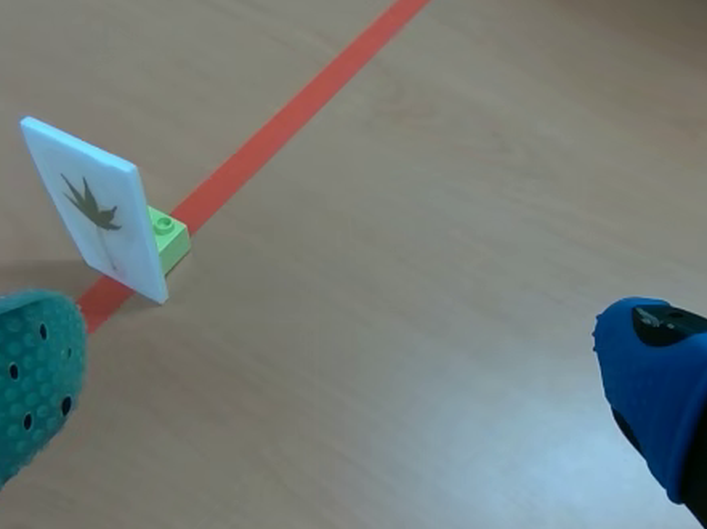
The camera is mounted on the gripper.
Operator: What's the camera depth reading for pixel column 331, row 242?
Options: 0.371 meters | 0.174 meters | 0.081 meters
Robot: 0.371 meters
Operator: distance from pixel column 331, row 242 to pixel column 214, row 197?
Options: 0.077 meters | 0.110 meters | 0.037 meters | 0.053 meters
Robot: 0.077 meters
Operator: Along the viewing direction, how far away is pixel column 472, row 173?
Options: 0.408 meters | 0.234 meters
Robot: 0.408 meters
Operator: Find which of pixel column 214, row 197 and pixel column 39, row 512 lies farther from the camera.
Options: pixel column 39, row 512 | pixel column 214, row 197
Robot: pixel column 214, row 197
